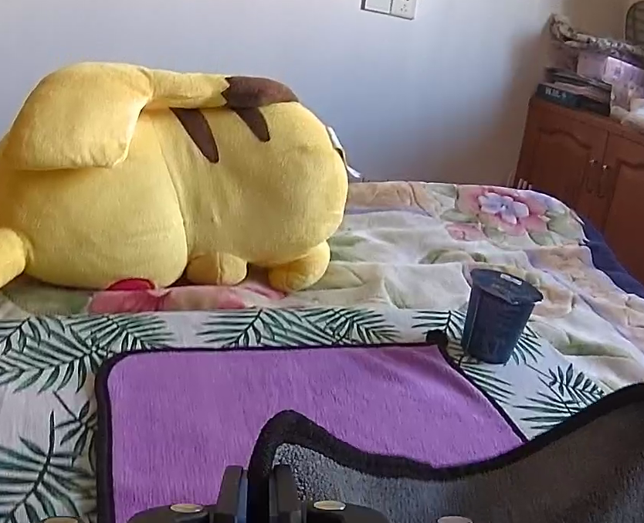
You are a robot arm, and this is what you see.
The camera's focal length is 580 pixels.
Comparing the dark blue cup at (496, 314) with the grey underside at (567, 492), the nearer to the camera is the grey underside.
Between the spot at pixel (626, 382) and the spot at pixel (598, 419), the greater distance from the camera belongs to the spot at pixel (626, 382).
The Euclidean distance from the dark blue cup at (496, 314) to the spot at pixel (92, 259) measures 37 centimeters.
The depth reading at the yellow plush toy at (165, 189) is 54 centimeters.
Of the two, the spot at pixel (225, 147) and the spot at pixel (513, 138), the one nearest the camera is the spot at pixel (225, 147).
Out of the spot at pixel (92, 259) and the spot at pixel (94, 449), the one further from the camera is the spot at pixel (92, 259).
